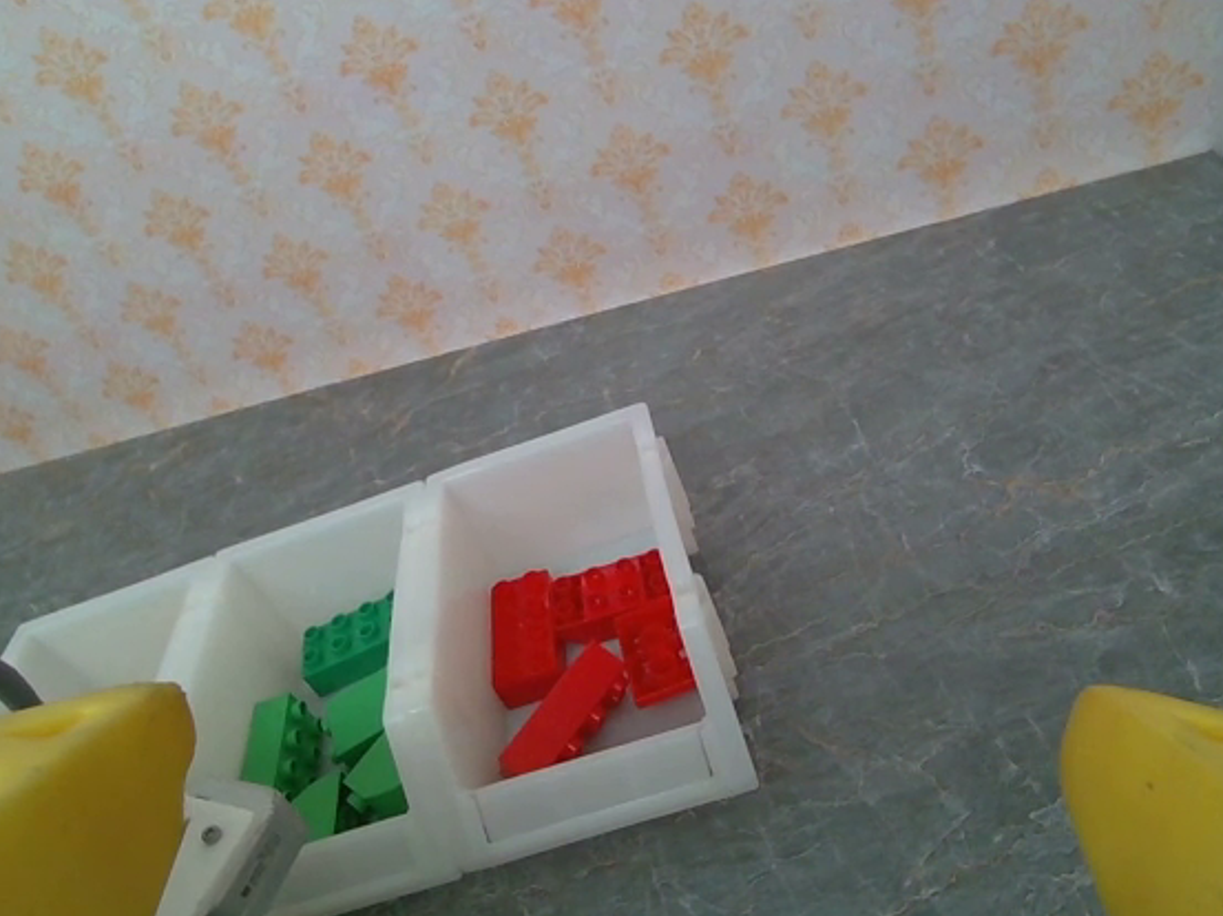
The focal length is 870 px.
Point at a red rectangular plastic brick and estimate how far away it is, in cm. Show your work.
Position in the image: (591, 687)
Edges: (541, 701), (588, 738)
Apparent size = sqrt((588 - 541)**2 + (738 - 701)**2) = 60 px
Actual size ~ 2.6 cm
Depth = focal length * actual size / apparent size = 870 * 2.6 / 60 = 37.7 cm
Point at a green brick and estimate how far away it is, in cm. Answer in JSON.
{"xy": [341, 651], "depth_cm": 44.8}
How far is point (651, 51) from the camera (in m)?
0.58
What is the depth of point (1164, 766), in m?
0.08
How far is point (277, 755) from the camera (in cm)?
39.4
